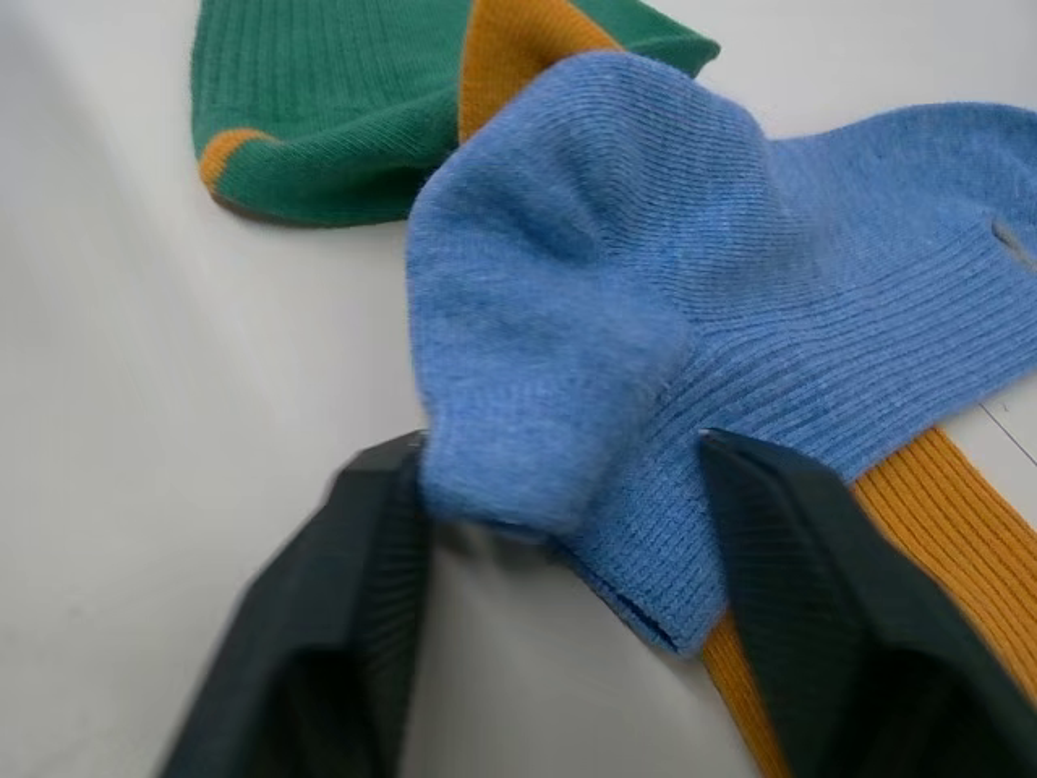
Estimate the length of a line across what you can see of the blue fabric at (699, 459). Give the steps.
Physical span: about 9.3 cm
Edges: (673, 649), (748, 113)
Apparent span = sqrt((748 - 673)^2 + (649 - 113)^2) = 541 px
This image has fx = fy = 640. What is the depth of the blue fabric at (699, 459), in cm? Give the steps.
Depth = focal length * physical span / apparent span = 640 * 9.3 / 541 = 11.0 cm
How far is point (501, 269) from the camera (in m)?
0.097
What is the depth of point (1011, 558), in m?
0.111
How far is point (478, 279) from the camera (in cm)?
9.5
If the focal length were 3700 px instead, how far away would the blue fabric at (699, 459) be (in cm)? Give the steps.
Depth = focal length * physical span / apparent span = 3700 * 9.3 / 541 = 63.6 cm
